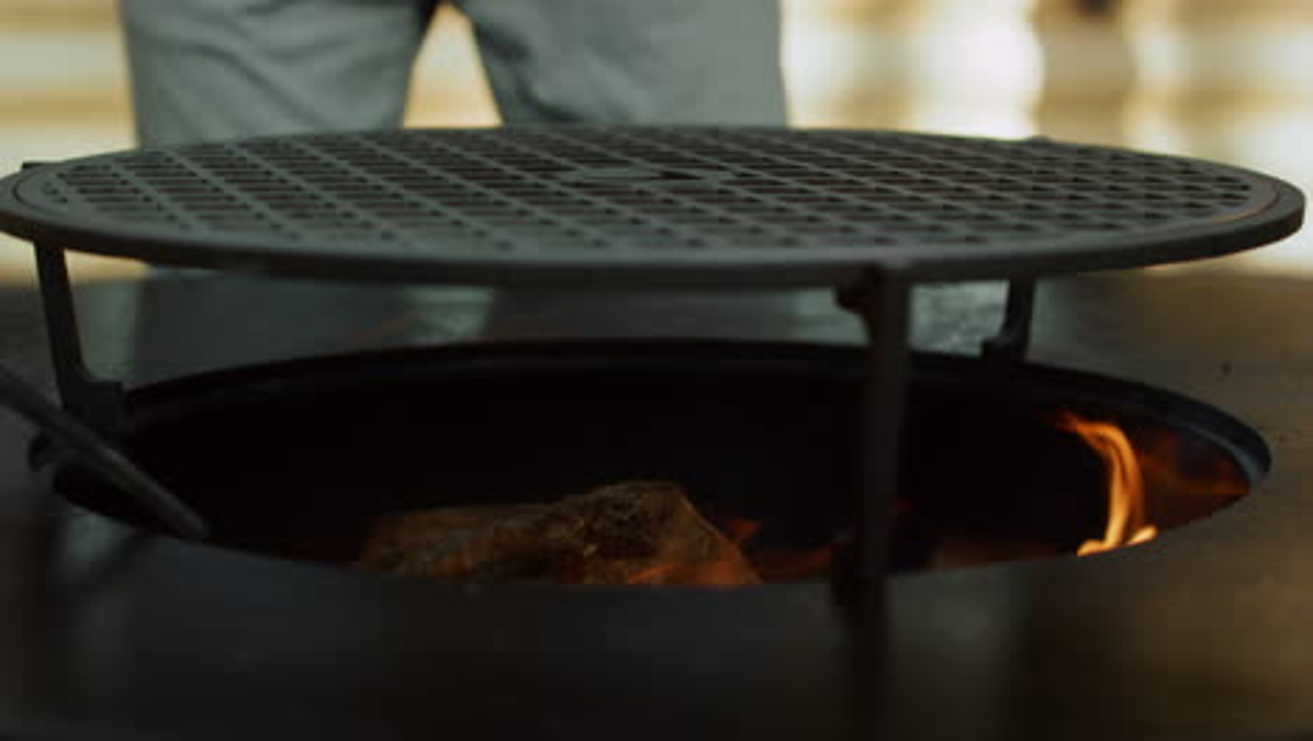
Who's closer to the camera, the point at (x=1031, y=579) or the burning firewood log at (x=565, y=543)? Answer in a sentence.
The nearer one is the point at (x=1031, y=579).
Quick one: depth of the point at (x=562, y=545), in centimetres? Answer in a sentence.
The depth is 120 cm.
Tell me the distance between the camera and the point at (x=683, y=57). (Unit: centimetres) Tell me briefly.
Roughly 172 cm.
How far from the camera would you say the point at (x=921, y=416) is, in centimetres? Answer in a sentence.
I'd estimate 136 cm.
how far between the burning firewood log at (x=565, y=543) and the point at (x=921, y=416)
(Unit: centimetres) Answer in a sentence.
They're about 24 cm apart.
